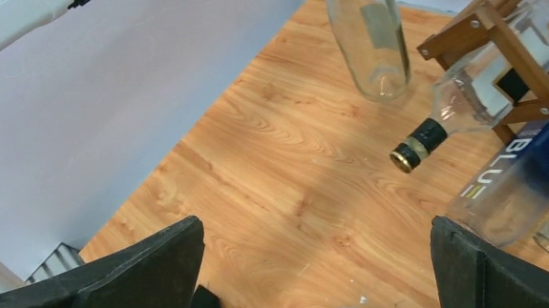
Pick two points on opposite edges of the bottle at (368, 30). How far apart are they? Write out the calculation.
True span ≈ 7.8 cm
Opposite edges: (337, 41), (400, 20)
Span in pixels = sqrt((400 - 337)^2 + (41 - 20)^2) = 66 px
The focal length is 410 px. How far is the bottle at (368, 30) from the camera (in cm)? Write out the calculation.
Distance = focal length * true span / span in pixels = 410 * 7.8 / 66 = 48.5 cm
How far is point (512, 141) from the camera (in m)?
0.465
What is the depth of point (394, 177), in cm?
58.2
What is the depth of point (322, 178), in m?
0.625
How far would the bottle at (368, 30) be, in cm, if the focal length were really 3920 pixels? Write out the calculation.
Distance = focal length * true span / span in pixels = 3920 * 7.8 / 66 = 463.3 cm
